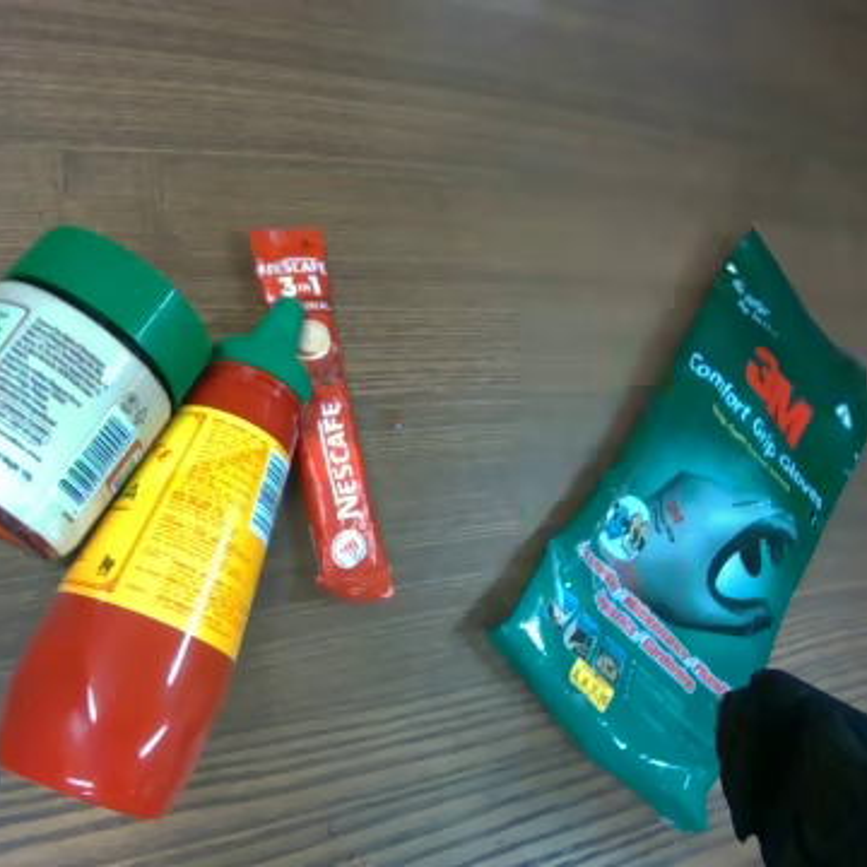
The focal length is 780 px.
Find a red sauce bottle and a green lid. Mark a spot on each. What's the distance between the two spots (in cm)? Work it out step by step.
Red sauce bottle: at (116, 689), depth ≈ 21.0 cm
Green lid: at (80, 266), depth ≈ 22.5 cm
Difference across the image ≈ 11.9 cm
Depth difference = 22.5 - 21.0 = 1.5 cm
Total distance = sqrt(difference across the image^2 + depth difference^2) = sqrt(11.9^2 + 1.5^2) = 12.0 cm
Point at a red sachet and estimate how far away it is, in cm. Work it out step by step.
Pixel: (287, 249)
Opposite edges: (285, 230), (359, 600)
Apparent size = sqrt((359 - 285)^2 + (600 - 230)^2) = 377 px
True size ≈ 15.1 cm
Distance = focal length * true size / apparent size = 780 * 15.1 / 377 = 31.2 cm
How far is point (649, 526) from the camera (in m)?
0.363
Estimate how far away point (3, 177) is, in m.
0.284
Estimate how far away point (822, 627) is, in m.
0.419
